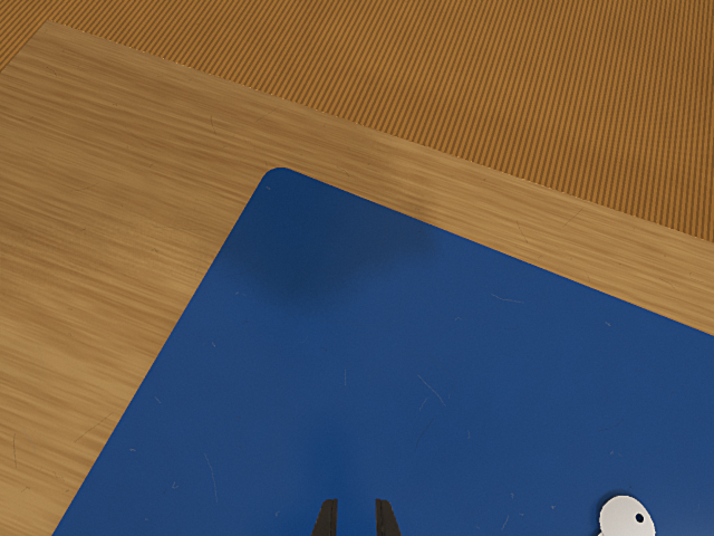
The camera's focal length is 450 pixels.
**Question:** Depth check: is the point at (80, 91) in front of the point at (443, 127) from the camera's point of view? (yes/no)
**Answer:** yes

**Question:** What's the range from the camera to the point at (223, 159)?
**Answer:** approximately 0.274 meters

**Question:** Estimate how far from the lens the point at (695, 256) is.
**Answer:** approximately 0.269 meters

